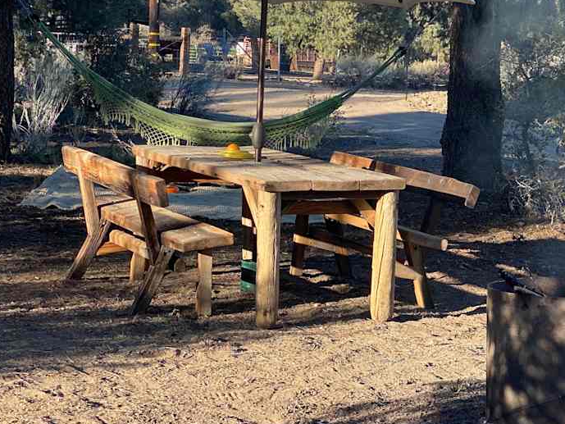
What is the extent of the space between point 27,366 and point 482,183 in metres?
5.94

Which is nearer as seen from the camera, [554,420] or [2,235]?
[554,420]

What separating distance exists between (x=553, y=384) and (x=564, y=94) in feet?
17.2

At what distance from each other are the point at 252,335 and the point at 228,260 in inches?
84.3

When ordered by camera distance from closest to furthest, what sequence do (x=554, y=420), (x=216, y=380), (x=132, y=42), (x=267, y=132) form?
(x=554, y=420)
(x=216, y=380)
(x=267, y=132)
(x=132, y=42)

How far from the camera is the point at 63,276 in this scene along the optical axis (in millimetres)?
6872

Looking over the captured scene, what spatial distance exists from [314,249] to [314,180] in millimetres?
2822

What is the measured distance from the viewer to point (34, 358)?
16.5 feet

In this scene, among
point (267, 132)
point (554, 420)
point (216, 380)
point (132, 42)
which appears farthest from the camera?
point (132, 42)

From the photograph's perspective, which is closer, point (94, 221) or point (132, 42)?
point (94, 221)

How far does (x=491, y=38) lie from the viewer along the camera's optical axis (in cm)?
954

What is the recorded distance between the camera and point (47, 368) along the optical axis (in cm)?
488

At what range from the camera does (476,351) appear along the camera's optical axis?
5.43 metres

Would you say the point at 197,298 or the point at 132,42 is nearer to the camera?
the point at 197,298

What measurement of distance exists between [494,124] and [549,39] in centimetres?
108

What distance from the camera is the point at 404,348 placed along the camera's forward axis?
545 cm

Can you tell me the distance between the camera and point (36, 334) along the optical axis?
5510mm

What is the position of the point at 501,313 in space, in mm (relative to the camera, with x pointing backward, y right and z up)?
(-4018, 810, -377)

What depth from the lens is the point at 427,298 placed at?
6407mm

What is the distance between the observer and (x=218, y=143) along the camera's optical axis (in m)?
8.25

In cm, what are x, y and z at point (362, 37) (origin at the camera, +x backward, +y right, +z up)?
(-1274, 93, 205)

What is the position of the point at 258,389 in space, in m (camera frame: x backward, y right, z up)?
(-4.68, -0.10, -0.75)

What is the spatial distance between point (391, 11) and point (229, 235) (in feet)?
23.7
